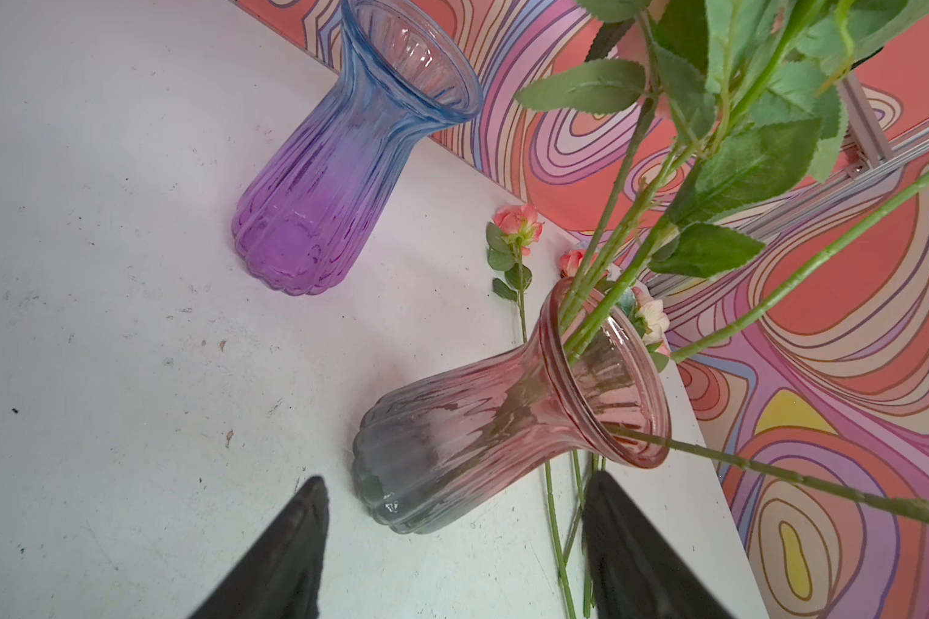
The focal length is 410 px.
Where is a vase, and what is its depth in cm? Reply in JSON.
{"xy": [407, 90], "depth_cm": 21.8}
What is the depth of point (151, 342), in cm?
27.8
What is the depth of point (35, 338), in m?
0.24
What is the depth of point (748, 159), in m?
0.17
